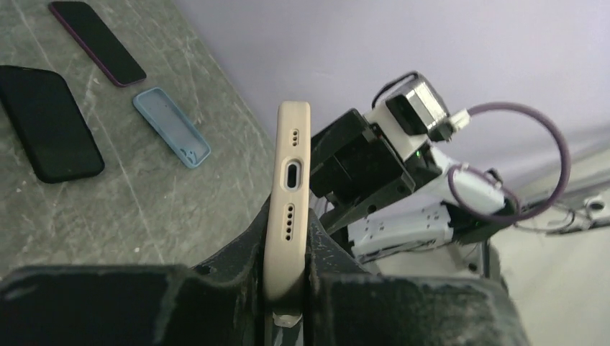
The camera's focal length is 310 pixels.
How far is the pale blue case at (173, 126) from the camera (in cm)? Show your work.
Physical size ≈ 15.6 cm
Edge pixels: (143, 91), (203, 160)
Apparent size = √((203 - 143)² + (160 - 91)²) = 91 px
Depth = focal length · physical size / apparent size = 310 · 15.6 / 91 = 53.1 cm
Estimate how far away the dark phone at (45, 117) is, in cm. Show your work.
Physical size ≈ 15.3 cm
Edge pixels: (21, 67), (75, 179)
Apparent size = √((75 - 21)² + (179 - 67)²) = 124 px
Depth = focal length · physical size / apparent size = 310 · 15.3 / 124 = 38.2 cm
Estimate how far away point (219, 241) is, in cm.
54.8
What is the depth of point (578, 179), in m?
0.762
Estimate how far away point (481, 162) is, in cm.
83.3
